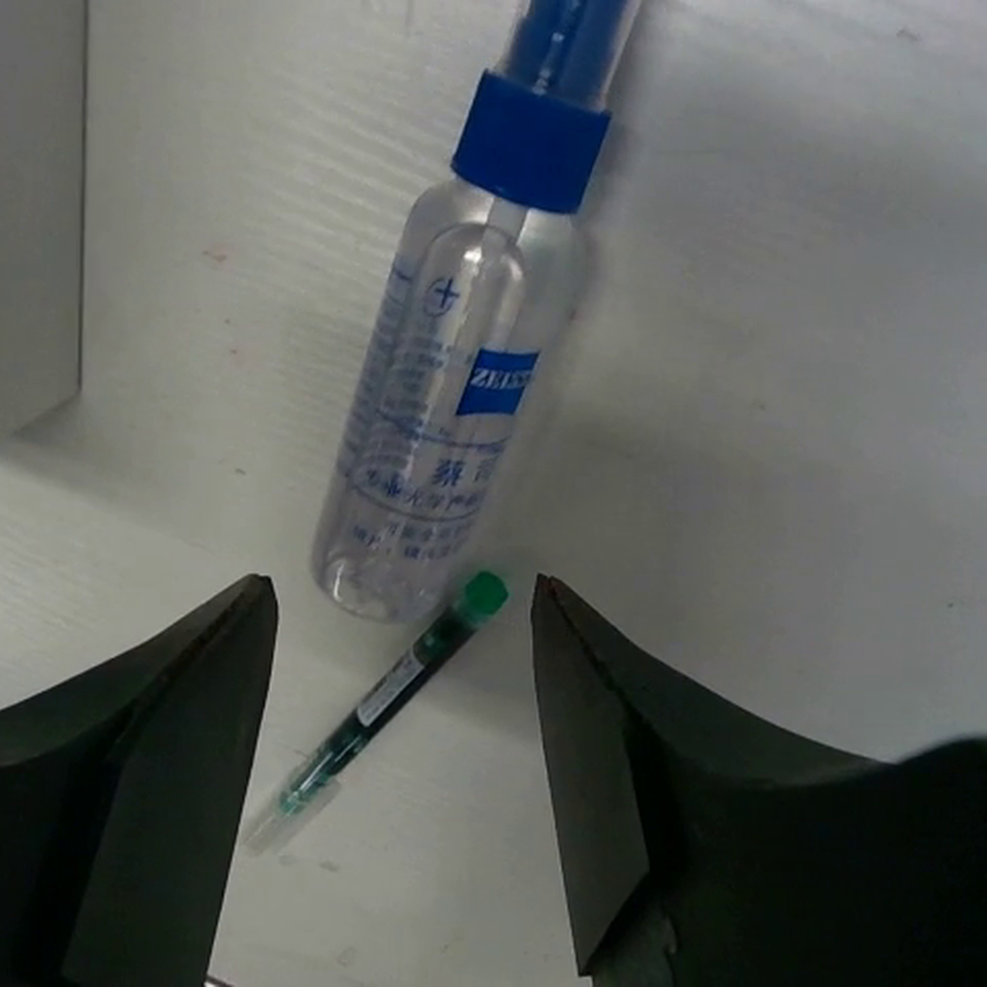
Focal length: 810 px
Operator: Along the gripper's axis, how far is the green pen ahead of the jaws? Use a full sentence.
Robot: Along where the gripper points, the separation between its tips and the green pen is 0.007 m.
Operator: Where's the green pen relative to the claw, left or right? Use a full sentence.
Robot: Relative to the gripper, the green pen is on the left.
